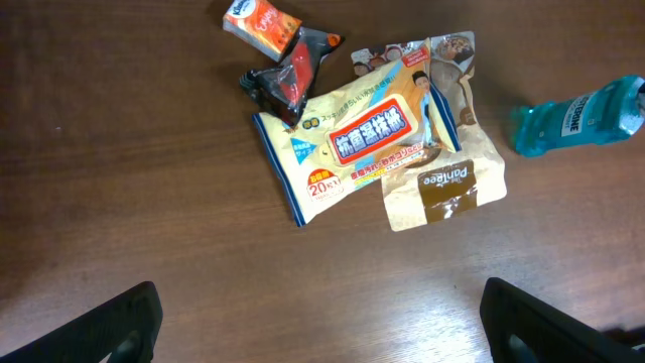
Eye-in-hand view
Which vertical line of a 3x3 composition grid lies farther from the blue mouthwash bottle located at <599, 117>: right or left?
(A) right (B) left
B
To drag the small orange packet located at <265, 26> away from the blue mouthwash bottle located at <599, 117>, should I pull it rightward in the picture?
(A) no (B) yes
A
